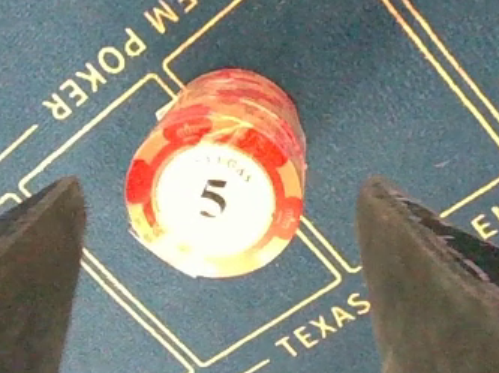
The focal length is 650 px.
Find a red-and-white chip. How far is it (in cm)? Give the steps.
Position in the image: (218, 162)
Edge pixels: (156, 127), (297, 228)
Size in pixels = sqrt((297 - 156)^2 + (228 - 127)^2) = 173 px
Physical size: about 3.9 cm
Distance from the camera = focal length * physical size / size in pixels = 650 * 3.9 / 173 = 14.7 cm
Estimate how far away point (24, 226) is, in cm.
10.8
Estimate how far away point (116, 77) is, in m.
0.189
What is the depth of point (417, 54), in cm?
17.7
